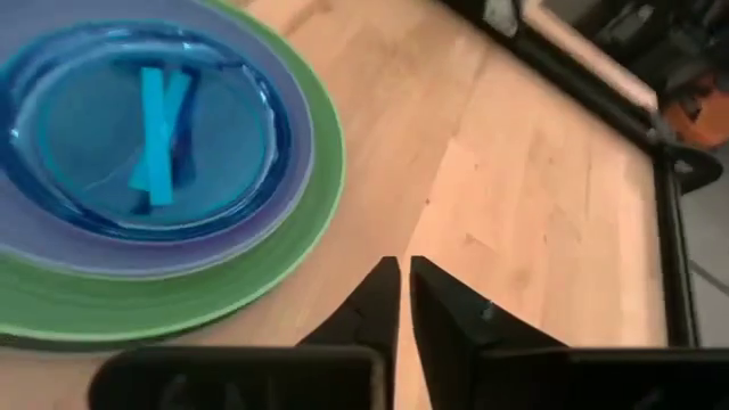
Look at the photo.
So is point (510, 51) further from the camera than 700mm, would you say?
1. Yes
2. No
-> 2.
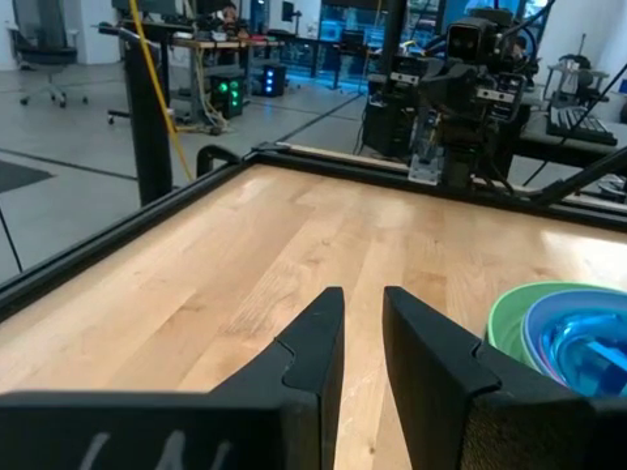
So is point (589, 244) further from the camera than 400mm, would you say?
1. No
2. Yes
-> 2.
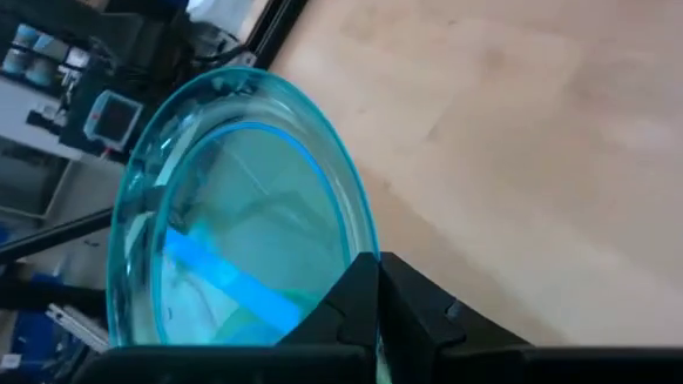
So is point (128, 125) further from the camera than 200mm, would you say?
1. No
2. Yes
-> 2.
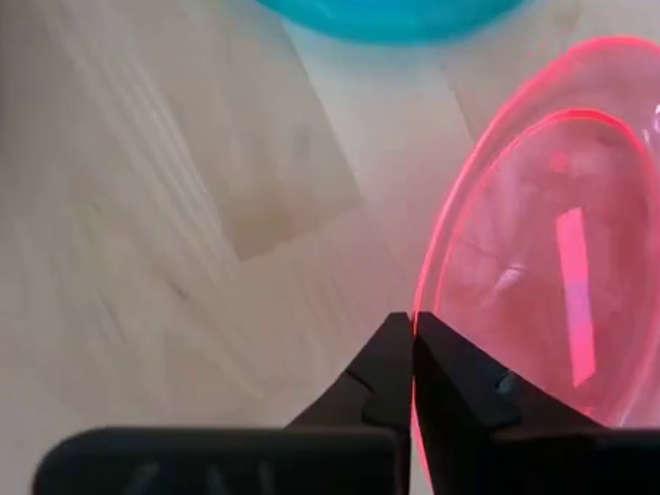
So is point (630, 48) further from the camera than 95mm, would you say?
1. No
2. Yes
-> 2.
